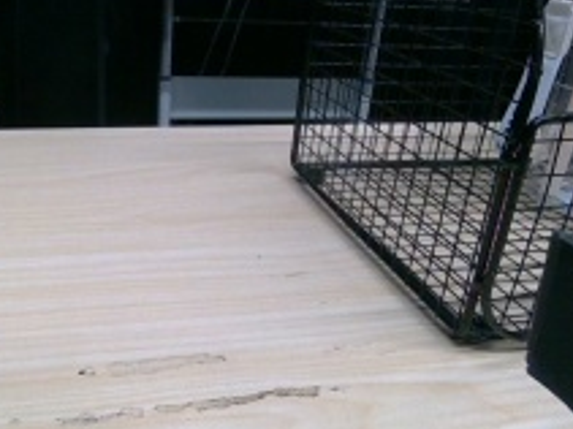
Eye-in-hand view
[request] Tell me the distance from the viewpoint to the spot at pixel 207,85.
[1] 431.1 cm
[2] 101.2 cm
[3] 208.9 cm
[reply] 3
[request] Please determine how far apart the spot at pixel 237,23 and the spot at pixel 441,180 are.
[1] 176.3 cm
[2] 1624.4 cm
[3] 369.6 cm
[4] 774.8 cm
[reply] 1
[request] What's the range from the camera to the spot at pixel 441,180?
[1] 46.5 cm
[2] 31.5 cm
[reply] 1
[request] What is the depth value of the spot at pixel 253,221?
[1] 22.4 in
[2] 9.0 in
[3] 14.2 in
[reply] 3
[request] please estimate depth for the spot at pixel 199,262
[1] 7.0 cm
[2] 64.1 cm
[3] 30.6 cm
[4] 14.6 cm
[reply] 3
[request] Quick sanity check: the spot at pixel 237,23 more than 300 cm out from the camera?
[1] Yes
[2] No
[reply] 2
